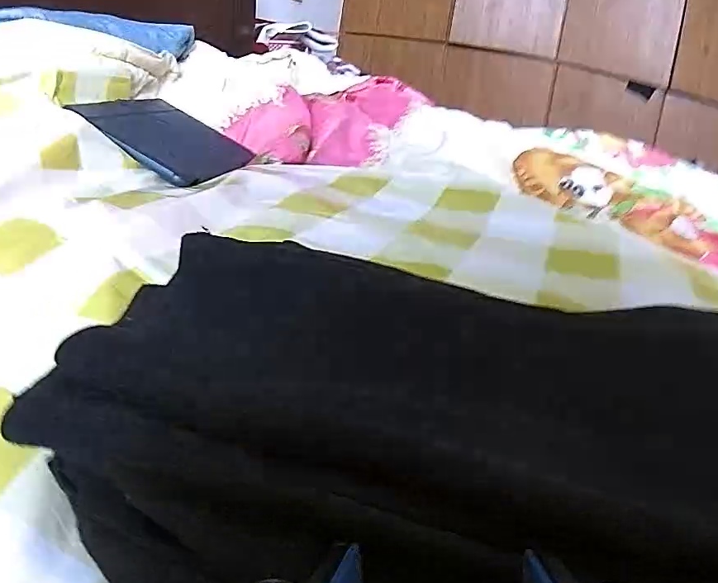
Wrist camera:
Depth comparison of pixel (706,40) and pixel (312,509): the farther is pixel (706,40).
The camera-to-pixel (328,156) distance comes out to 74.3 centimeters.
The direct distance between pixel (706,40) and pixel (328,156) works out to 189.8 centimeters.
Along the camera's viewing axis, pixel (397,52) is 225.9 centimeters out.
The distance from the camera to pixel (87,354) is 17.5 centimeters.
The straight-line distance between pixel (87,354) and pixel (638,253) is 45.1 centimeters.
